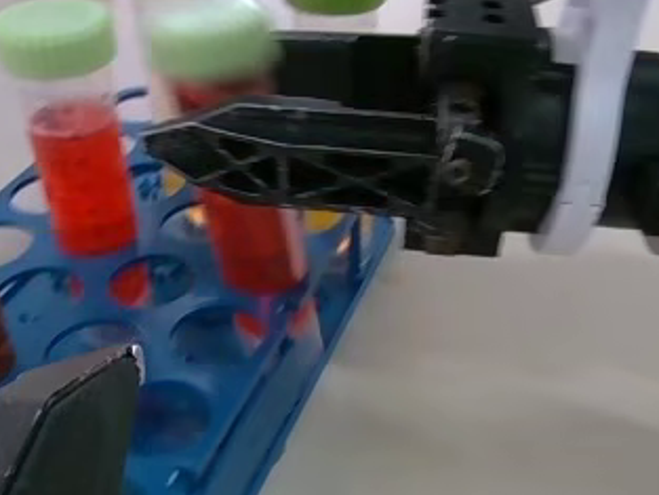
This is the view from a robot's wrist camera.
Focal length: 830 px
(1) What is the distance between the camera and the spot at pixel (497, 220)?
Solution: Around 21.5 cm.
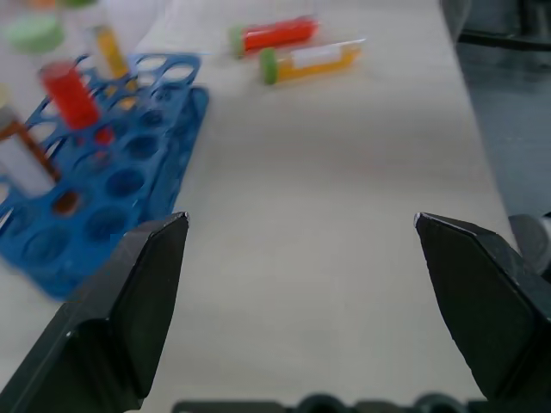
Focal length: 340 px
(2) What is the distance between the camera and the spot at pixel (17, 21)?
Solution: Around 22.5 cm.
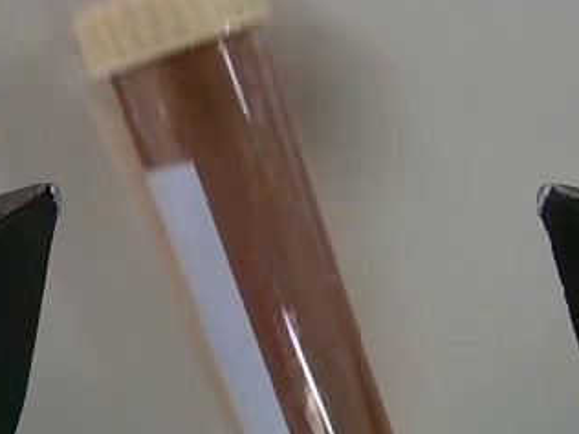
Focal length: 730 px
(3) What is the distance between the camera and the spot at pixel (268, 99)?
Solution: Around 13.2 cm.
